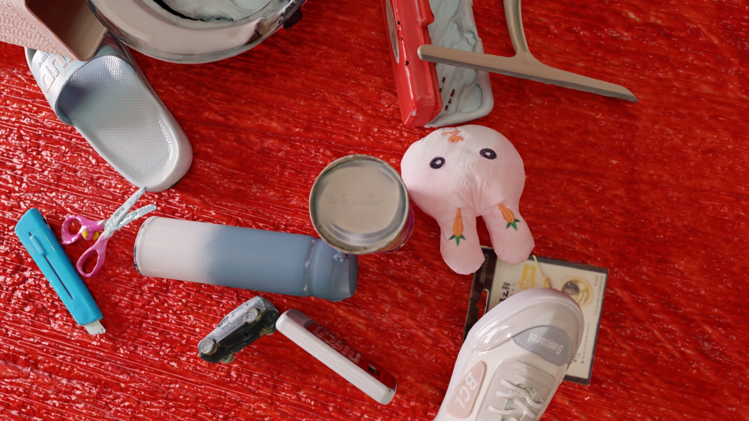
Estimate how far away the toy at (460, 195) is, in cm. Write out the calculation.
Opposite edges: (467, 125), (467, 274)
Physical span across the view ~ 14.4 cm
Apparent span = 274 - 125 = 149 px
Focal length ~ 540 px
Distance = focal length * physical span / apparent span = 540 * 14.4 / 149 = 52.2 cm
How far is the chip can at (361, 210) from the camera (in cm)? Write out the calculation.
Opposite edges: (308, 207), (412, 207)
Physical span across the view ~ 9.0 cm
Apparent span = 412 - 308 = 104 px
Distance = focal length * physical span / apparent span = 540 * 9.0 / 104 = 46.7 cm
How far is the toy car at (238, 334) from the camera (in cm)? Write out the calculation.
Opposite edges: (200, 357), (274, 307)
Physical span across the view ~ 9.3 cm
Apparent span = sqrt((274 - 200)**2 + (357 - 307)**2) = 89 px
Distance = focal length * physical span / apparent span = 540 * 9.3 / 89 = 56.4 cm
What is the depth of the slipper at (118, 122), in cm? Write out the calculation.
Opposite edges: (24, 49), (187, 171)
Physical span across the view ~ 21.5 cm
Apparent span = sqrt((187 - 24)**2 + (171 - 49)**2) = 204 px
Distance = focal length * physical span / apparent span = 540 * 21.5 / 204 = 56.9 cm
